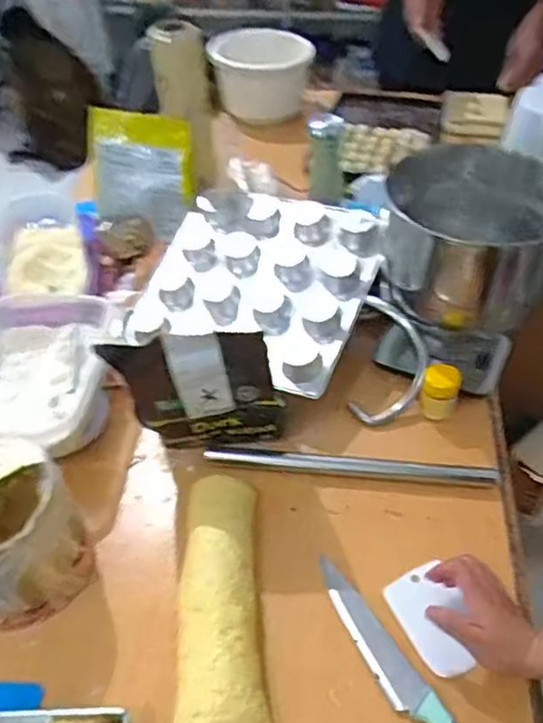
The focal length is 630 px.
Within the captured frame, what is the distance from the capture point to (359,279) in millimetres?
875

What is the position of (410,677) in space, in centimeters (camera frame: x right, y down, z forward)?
(13.5, 30.9, 56.0)

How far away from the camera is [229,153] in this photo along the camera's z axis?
1.071 m

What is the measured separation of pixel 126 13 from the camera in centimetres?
260.0

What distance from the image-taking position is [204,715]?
20.42 inches

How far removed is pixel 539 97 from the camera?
0.993 m

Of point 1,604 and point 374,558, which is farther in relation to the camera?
point 374,558

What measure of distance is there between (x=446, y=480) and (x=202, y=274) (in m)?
0.451

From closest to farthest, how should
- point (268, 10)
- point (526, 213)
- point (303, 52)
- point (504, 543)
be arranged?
point (504, 543) → point (526, 213) → point (303, 52) → point (268, 10)

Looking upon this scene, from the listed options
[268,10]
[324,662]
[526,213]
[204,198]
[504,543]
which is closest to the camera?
[324,662]

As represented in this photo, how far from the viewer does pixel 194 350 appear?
0.660 metres

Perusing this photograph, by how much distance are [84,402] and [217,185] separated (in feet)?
1.398

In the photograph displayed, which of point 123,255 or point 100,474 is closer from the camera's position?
point 100,474

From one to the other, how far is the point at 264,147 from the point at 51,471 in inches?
38.86

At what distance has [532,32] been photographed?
167.5 cm

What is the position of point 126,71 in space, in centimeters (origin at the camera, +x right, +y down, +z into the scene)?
(-54.1, -107.8, 273.4)

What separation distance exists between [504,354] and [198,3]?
2.140 m

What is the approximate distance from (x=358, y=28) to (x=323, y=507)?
7.948 feet

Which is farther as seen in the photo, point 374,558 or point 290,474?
point 290,474

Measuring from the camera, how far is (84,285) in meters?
0.992

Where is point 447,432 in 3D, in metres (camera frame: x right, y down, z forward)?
(0.232, 0.094, 0.805)

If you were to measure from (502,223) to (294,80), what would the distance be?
26.55 inches

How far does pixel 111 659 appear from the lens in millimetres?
612
